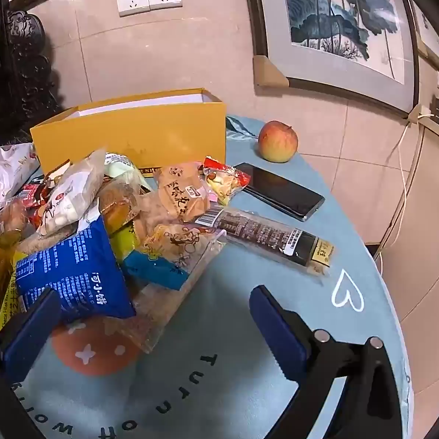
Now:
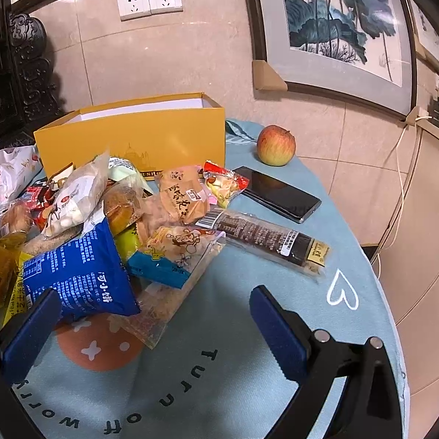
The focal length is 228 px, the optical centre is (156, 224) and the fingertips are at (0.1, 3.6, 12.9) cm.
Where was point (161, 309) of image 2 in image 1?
[158, 312]
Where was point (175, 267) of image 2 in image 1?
[173, 268]
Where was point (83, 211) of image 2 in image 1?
[77, 209]
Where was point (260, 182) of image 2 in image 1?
[261, 179]
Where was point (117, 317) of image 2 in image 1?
[112, 320]
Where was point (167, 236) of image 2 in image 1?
[165, 234]
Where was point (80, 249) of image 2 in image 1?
[73, 248]
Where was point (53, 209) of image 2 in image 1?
[47, 206]
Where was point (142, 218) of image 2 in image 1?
[139, 215]
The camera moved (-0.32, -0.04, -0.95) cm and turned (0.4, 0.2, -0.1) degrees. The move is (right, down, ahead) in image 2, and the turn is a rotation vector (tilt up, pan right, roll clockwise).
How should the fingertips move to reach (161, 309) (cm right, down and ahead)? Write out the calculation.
Same point in image 1: (158, 312)
Lens distortion: small
With the camera's turn undone = (158, 312) rotated by (-0.4, -0.2, 0.1) degrees = (157, 314)
Shift in y = 314 - 309 = 5 px, too small to triangulate
Depth: about 17.3 cm
Right of the camera: about 0.4 cm
Down from the camera: about 6.8 cm
From the fingertips = (right, down, depth) - fingertips = (0.4, 6.8, 17.3) - (0.1, 3.6, 12.9) = (0.3, 3.2, 4.4) cm
Between the fingers? no
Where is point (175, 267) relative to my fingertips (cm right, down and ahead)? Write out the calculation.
Same point in image 1: (173, 268)
Lens distortion: small
With the camera's turn undone = (173, 268) rotated by (-0.4, -0.2, 0.1) degrees = (172, 270)
Shift in x = 172 - 175 = -3 px, too small to triangulate
Depth: about 17.6 cm
Right of the camera = (x - centre x) * depth / focal length = (175 - 156) * 17.6 / 228 = 1.5 cm
Down from the camera = (y - centre y) * depth / focal length = (267 - 224) * 17.6 / 228 = 3.3 cm
From the fingertips = (right, down, depth) - fingertips = (1.5, 3.3, 17.6) - (0.1, 3.6, 12.9) = (1.4, -0.3, 4.7) cm
Between the fingers? no
